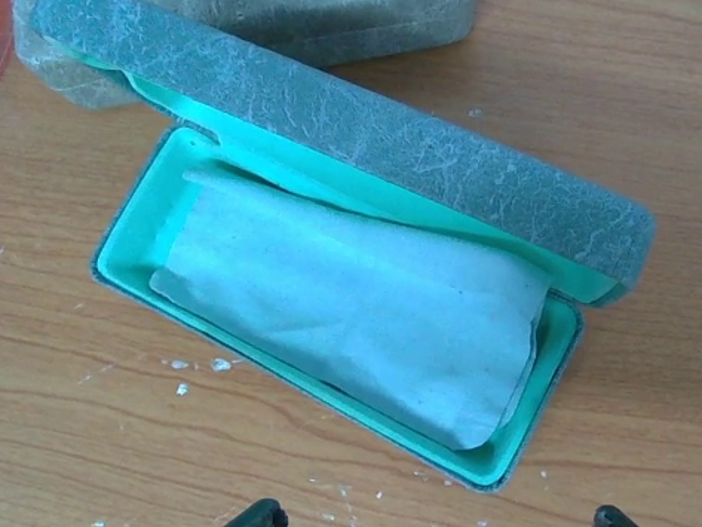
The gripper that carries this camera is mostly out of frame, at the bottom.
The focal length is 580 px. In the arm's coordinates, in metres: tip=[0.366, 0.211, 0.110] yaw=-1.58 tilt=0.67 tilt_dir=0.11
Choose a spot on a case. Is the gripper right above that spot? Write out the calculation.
Case: pixel (270, 116)
Going straight down, the gripper lands at: (466, 484)
Gap right in the image ≈ -0.039 m
Gap up in the image ≈ 0.085 m
Image right, in the arm's axes = (cos(yaw), sin(yaw)) = (cos(-1.58), sin(-1.58)) = (-0.009, -1.000)
Image up, in the arm's axes = (-sin(yaw), cos(yaw)) = (1.000, -0.009)
Move = gap right × image right + gap up × image up = -0.039 × (-0.009, -1.000) + 0.085 × (1.000, -0.009) = (0.085, 0.038) m
New position = tip + move = (0.366, 0.211) + (0.085, 0.038) = (0.451, 0.249) m
Length of the move = √(0.085² + 0.038²) = 0.093 m
Lined up (within 0.02 m)? 0.093 ≥ 0.02, so no
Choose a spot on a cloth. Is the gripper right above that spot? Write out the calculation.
Cloth: pixel (416, 319)
Going straight down, the gripper lands at: (466, 484)
Gap right in the image ≈ -0.016 m
Gap up in the image ≈ 0.053 m
Image right, in the arm's axes = (cos(yaw), sin(yaw)) = (cos(-1.58), sin(-1.58)) = (-0.009, -1.000)
Image up, in the arm's axes = (-sin(yaw), cos(yaw)) = (1.000, -0.009)
Move = gap right × image right + gap up × image up = -0.016 × (-0.009, -1.000) + 0.053 × (1.000, -0.009) = (0.053, 0.016) m
New position = tip + move = (0.366, 0.211) + (0.053, 0.016) = (0.419, 0.227) m
Length of the move = √(0.053² + 0.016²) = 0.055 m
Lined up (within 0.02 m)? 0.055 ≥ 0.02, so no
